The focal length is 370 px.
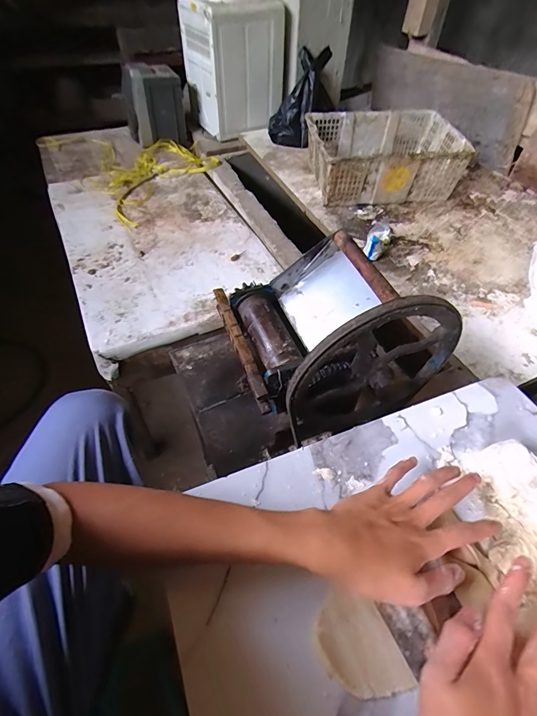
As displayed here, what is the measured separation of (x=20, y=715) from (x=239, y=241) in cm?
105.5

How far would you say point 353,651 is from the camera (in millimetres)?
314

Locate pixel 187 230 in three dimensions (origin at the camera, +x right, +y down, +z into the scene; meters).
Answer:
(-0.251, -0.398, 1.153)

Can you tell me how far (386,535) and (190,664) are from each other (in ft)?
0.645

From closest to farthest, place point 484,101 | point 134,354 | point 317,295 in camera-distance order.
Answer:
1. point 317,295
2. point 134,354
3. point 484,101

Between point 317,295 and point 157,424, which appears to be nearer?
point 317,295

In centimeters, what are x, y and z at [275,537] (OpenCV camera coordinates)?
(0.6, 14.5, 29.9)

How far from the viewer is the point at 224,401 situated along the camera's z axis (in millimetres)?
748

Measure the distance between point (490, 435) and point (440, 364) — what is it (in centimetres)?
13.3

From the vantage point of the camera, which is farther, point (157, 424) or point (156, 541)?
point (157, 424)

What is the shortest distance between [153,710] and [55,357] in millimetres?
1299

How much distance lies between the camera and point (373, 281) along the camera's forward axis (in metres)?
0.500

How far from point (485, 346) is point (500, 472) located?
0.506 meters

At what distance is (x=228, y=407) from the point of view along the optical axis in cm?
74.0

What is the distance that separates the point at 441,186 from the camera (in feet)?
3.955

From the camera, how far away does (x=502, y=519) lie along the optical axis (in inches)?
14.68

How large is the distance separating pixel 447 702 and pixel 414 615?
55 mm

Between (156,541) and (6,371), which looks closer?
(156,541)

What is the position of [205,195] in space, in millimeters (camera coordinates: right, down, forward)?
(-229, -590, 1347)

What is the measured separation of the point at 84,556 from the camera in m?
0.311

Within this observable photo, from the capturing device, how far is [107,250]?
1.087 meters

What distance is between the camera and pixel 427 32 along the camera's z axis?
5.245ft

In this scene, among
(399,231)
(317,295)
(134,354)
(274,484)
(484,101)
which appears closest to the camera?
(274,484)
